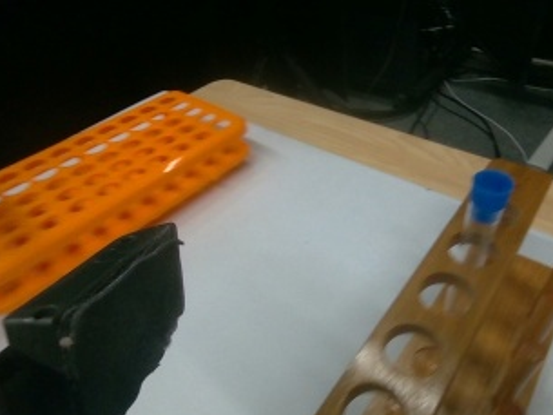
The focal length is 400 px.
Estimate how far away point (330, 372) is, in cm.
23.5
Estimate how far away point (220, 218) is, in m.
0.341
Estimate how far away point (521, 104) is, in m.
1.638
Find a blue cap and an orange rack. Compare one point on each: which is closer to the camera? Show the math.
Blue cap: pixel (492, 182), depth ≈ 16.4 cm
Orange rack: pixel (40, 212), depth ≈ 29.7 cm
Compare the depths: 16.4 < 29.7
Answer: blue cap
